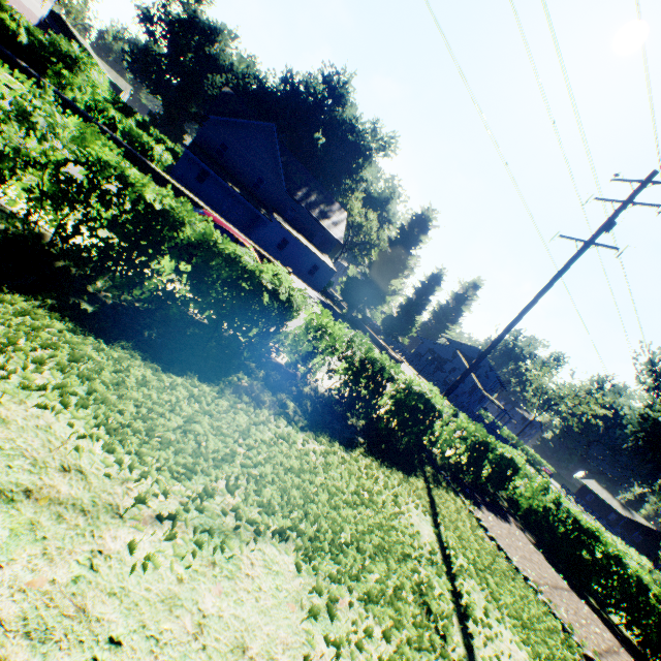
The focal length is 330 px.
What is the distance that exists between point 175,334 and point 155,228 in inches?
65.4

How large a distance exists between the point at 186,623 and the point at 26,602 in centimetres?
97

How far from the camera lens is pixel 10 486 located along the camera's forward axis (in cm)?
221

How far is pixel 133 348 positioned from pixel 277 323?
2620 mm

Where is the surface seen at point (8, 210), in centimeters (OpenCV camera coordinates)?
(-478, -179, 491)

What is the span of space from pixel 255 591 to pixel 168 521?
0.95 m

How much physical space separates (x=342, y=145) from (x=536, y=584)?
59061mm

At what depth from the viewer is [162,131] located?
70188mm

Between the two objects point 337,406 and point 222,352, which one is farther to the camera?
point 337,406

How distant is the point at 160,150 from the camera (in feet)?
61.4

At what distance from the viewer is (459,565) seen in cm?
583

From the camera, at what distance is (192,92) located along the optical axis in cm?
6869

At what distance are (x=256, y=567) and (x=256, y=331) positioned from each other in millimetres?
5001

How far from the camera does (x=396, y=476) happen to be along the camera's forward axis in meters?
7.27

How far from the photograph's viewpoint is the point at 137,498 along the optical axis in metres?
2.73

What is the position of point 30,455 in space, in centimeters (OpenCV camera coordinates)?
(-222, 93, 245)

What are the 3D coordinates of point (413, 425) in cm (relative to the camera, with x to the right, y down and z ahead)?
(238, 270, 945)

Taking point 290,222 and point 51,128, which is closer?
point 51,128

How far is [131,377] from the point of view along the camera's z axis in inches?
151

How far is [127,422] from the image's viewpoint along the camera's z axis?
3.34 meters

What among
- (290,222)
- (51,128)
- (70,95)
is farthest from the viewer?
(290,222)

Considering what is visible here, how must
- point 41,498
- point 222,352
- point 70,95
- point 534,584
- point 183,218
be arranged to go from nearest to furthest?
point 41,498 < point 183,218 < point 222,352 < point 534,584 < point 70,95
